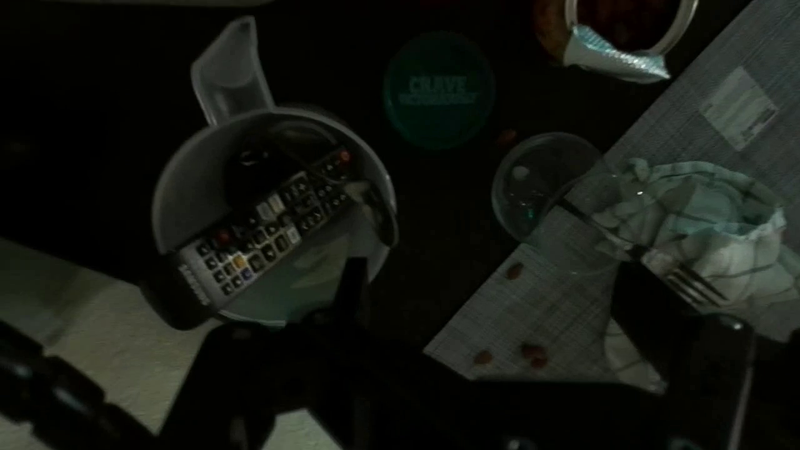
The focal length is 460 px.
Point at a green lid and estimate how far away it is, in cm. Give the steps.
Location: (440, 79)
Edge pixels: (398, 131), (479, 50)
Span in the image = √((479 - 398)² + (131 - 50)²) = 115 px
Physical span ≈ 8.3 cm
Depth = focal length × physical span / span in the image = 460 × 8.3 / 115 = 33.2 cm
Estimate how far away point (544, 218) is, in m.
0.397
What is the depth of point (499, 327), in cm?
43.6
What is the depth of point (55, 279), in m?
0.364
